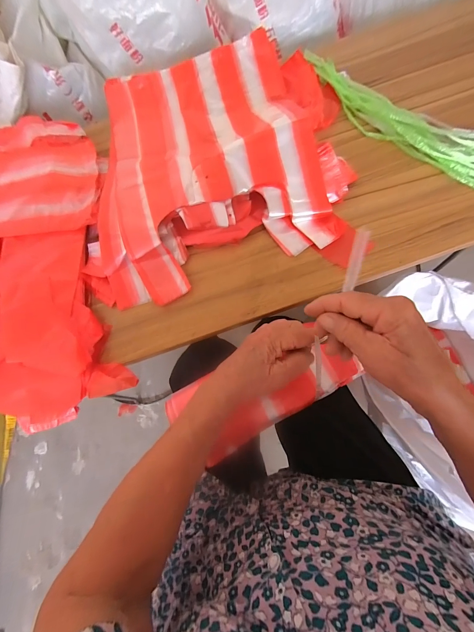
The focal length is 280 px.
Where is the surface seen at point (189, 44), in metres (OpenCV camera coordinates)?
(-0.102, -0.579, 0.603)

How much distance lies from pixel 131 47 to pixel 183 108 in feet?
0.832

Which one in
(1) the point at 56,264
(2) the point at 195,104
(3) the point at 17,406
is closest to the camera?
(3) the point at 17,406

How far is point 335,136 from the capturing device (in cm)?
48.3

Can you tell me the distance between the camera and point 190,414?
0.883 ft

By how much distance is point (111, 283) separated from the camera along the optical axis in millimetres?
416

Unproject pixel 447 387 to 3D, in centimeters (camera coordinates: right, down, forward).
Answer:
(15.6, 5.3, 20.9)

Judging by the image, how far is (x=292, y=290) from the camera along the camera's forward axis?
0.399 m

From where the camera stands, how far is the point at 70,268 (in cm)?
41.7

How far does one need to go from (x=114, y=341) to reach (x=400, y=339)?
1.167ft

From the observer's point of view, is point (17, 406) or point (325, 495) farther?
point (17, 406)

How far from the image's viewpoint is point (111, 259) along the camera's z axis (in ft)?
1.338

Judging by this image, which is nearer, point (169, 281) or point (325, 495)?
point (325, 495)

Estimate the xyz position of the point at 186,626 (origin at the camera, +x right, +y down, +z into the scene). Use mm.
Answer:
(-41, 252, 229)

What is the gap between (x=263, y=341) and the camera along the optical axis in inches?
10.72

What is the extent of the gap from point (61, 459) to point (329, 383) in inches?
31.17

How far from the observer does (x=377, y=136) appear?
1.540 ft

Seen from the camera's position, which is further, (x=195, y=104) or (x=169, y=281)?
(x=195, y=104)

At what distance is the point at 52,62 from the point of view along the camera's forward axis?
0.615m

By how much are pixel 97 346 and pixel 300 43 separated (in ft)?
2.546

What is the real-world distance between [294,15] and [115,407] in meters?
1.051

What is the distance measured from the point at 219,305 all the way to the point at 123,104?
410mm

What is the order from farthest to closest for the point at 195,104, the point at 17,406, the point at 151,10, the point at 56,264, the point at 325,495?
the point at 151,10
the point at 195,104
the point at 56,264
the point at 17,406
the point at 325,495
